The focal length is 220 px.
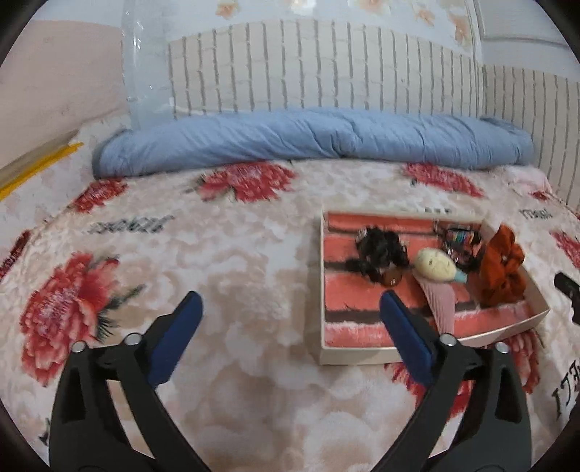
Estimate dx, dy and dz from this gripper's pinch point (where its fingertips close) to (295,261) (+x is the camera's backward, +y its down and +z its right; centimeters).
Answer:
(-15.8, 0.4, 0.7)

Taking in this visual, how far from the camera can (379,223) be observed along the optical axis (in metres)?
0.343

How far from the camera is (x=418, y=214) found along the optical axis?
1.087 feet

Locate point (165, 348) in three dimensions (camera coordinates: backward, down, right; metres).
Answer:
(-0.068, 0.045, -0.048)

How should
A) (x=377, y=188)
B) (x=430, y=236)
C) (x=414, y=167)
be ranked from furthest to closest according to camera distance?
(x=414, y=167), (x=377, y=188), (x=430, y=236)

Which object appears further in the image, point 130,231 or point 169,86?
point 169,86

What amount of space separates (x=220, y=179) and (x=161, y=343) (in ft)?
1.787

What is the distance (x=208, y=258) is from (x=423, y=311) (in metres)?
0.279

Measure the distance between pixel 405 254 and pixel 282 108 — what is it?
3.117 feet

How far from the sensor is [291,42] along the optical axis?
771 mm

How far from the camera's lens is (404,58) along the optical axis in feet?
2.567

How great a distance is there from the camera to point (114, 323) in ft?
0.618

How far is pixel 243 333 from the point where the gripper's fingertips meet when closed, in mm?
102

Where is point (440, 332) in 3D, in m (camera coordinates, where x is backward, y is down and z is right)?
(-0.168, 0.100, 0.149)

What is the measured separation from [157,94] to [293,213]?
1056 millimetres

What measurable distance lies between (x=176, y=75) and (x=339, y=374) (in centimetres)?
127.1

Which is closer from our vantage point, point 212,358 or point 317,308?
point 212,358

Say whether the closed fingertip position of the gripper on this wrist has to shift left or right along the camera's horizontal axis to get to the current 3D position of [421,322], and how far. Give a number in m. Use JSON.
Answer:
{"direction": "right", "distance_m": 0.057}

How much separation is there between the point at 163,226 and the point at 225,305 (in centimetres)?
23.9

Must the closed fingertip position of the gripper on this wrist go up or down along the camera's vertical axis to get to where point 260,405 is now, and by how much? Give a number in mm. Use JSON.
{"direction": "down", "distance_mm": 104}

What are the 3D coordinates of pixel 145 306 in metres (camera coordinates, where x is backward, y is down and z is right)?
(-0.218, 0.090, -0.174)

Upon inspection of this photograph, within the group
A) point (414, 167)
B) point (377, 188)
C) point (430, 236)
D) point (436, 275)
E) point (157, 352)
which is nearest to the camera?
point (157, 352)

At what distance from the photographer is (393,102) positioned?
3.053ft

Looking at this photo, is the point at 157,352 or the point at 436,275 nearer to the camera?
the point at 157,352

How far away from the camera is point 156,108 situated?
0.878 meters

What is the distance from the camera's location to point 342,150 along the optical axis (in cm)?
65.4

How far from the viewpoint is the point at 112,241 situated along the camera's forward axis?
33.1cm
